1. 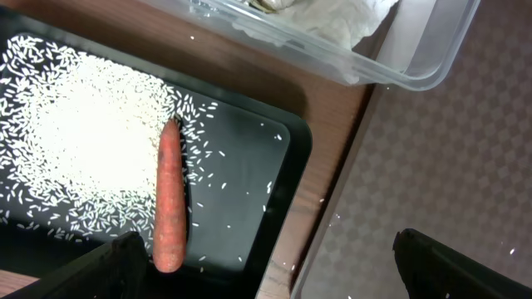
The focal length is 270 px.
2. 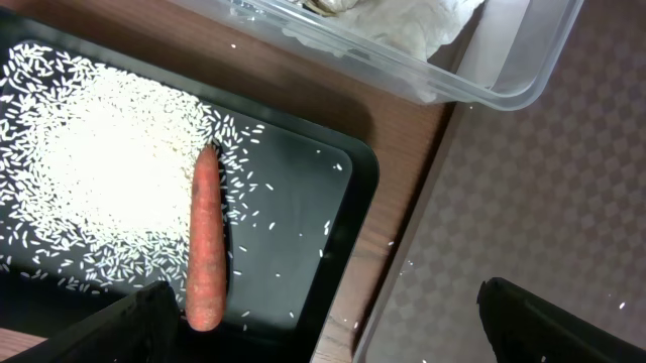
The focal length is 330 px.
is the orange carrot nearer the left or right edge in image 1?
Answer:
Left
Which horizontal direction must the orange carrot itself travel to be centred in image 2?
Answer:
Right
